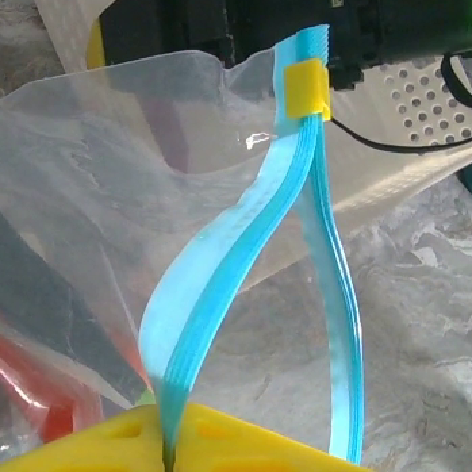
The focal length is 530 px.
In the wrist camera, up or down from the end effector centerline, how far is the yellow slider located at [304, 89]? (Unit: centimetres) Spell it out.

up five centimetres

Relative to the gripper, is the yellow slider located at [304, 89] on the left?

no

In this picture, the dark vegetable located at [10, 258] is left of the gripper or right?

left

How far is the red chili located at [23, 387] laterally from where the fingertips are? (Unit: centimetres) Spell it out.

left eight centimetres

